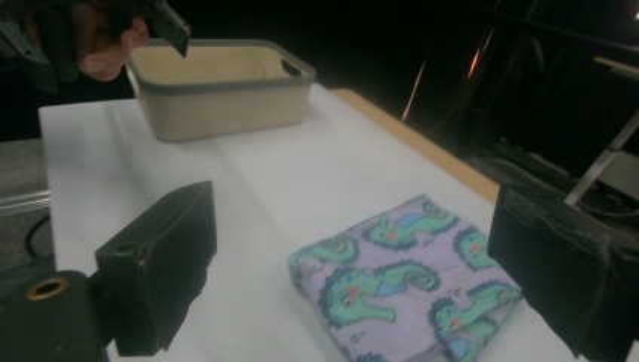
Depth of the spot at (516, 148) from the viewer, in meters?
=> 2.132 meters
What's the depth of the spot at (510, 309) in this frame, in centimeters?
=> 30.4 centimeters
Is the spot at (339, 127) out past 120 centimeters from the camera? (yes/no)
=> No
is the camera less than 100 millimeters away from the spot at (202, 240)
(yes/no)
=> Yes
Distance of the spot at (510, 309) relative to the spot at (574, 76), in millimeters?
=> 1895 millimeters
